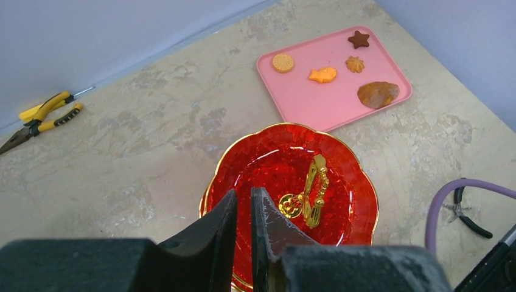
### Is it a mistake to think the pink tray near 321,106 is larger in real life than the brown pastry near 376,93?
no

### If a slot were just wide enough for the pink tray near 321,106 to pass through, could the brown pastry near 376,93 pass through it too?
yes

